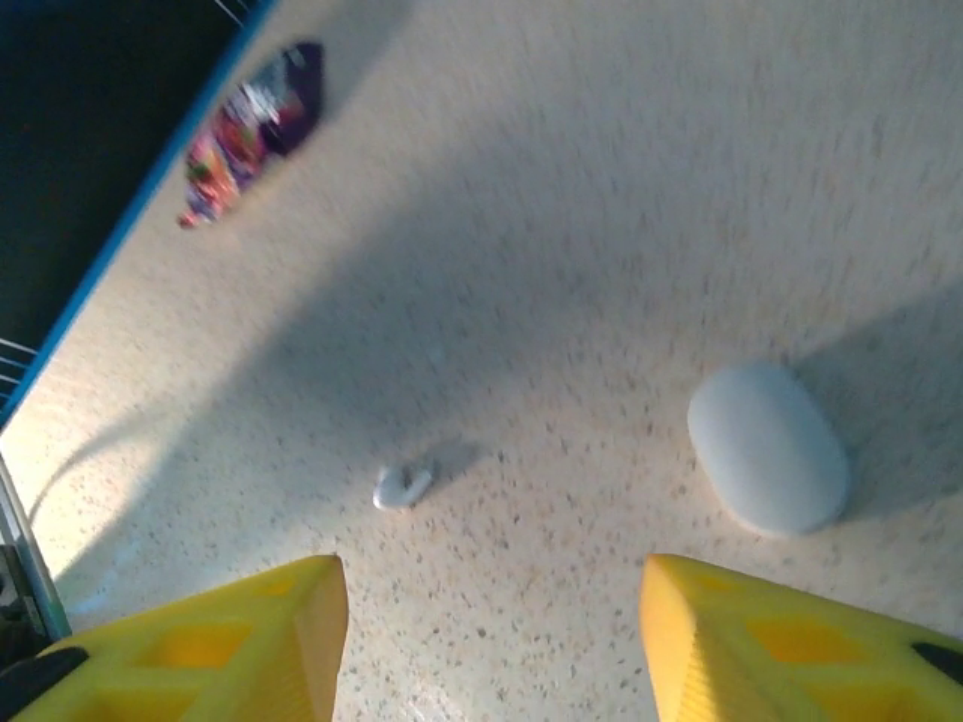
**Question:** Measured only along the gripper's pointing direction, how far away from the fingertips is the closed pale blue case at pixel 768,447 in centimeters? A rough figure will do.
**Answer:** Estimated 9 cm.

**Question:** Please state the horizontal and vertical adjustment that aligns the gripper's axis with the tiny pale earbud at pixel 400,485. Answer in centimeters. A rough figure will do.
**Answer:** The gripper should go 4 cm left and 11 cm down.

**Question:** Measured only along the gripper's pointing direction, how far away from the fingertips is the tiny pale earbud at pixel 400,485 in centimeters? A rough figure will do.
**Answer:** Estimated 16 cm.

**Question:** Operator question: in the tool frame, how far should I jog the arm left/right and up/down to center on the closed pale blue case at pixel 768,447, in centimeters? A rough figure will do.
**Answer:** Shift 9 cm right and 3 cm down.

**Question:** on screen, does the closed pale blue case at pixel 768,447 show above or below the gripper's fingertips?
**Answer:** The closed pale blue case at pixel 768,447 appears above the gripper's fingertips in the photo.

